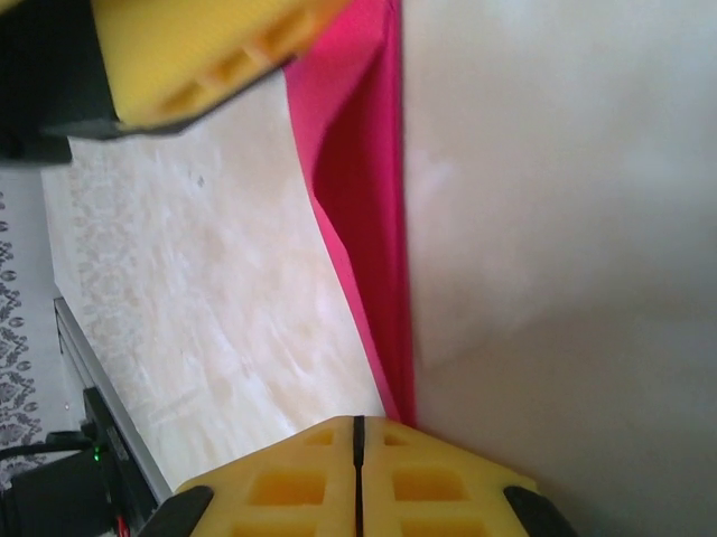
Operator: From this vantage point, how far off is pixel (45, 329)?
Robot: 55.1 centimetres
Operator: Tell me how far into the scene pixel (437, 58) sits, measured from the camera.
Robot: 7.2 centimetres
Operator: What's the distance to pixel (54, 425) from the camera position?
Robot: 58.7 centimetres
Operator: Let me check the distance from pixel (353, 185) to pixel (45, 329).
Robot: 61.7 centimetres
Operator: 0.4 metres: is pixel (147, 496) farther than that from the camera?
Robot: no
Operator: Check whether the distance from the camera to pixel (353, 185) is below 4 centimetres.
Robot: no
